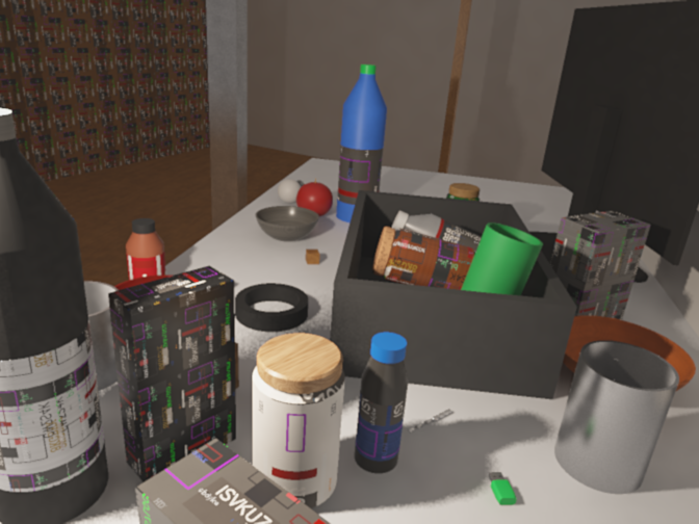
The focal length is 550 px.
The distance between the lens and the mug at pixel (502, 261) is 618 mm.
The distance from the camera to point (294, 426) comes out to 423 mm.
The bottle at pixel (19, 328) lies at roughly 365 mm from the camera.
The 3D distance between the monitor at pixel (646, 111) and the mug at pixel (502, 261) comes to 447 mm.
The distance separating point (276, 329) and point (291, 346) is roughly 284 mm.
